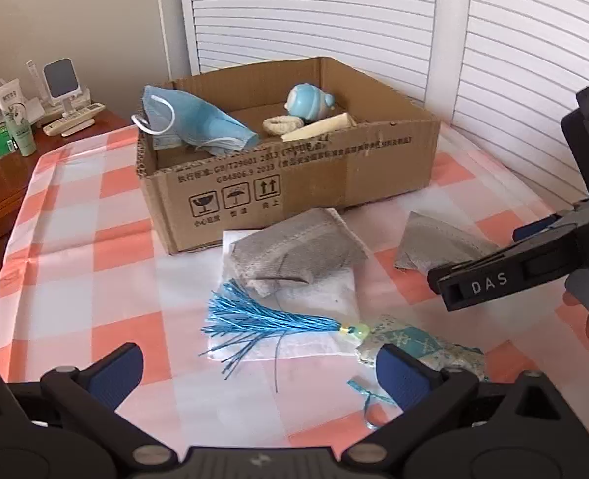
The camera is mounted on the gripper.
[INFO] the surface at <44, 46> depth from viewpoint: 68 centimeters
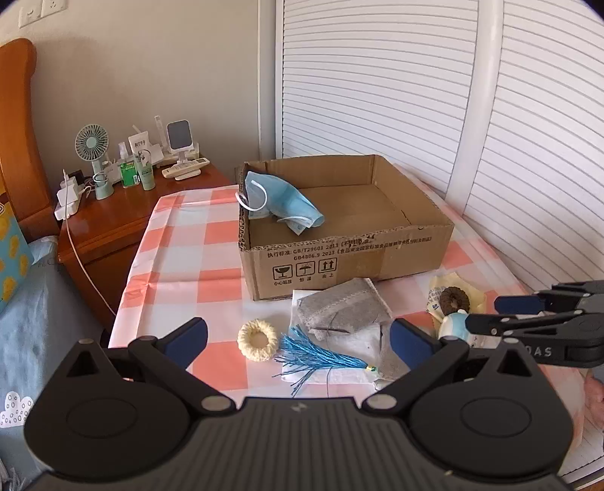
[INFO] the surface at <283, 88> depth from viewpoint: 92 centimeters
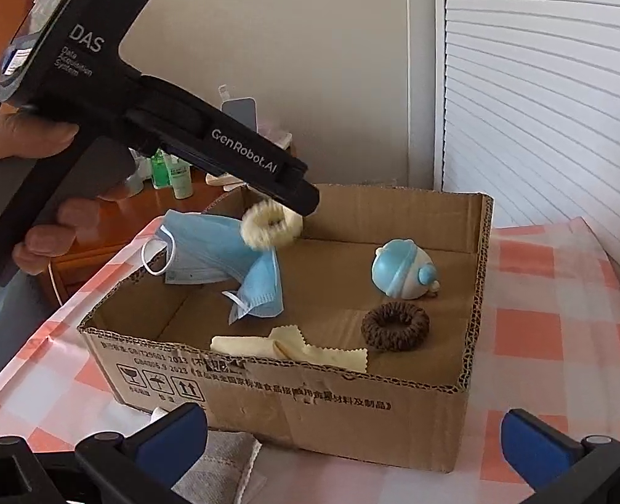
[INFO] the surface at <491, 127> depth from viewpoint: 73 centimeters
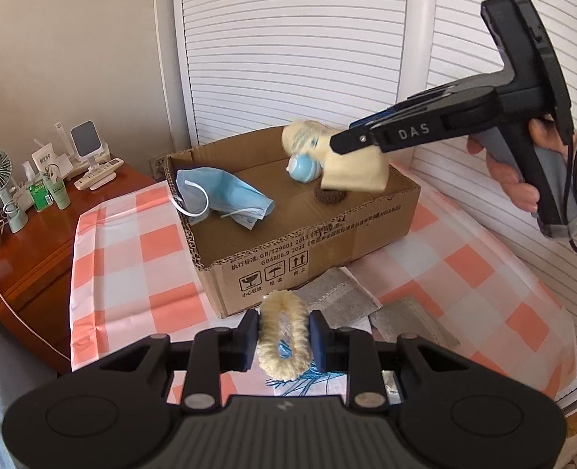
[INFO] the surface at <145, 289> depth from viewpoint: 30 centimeters
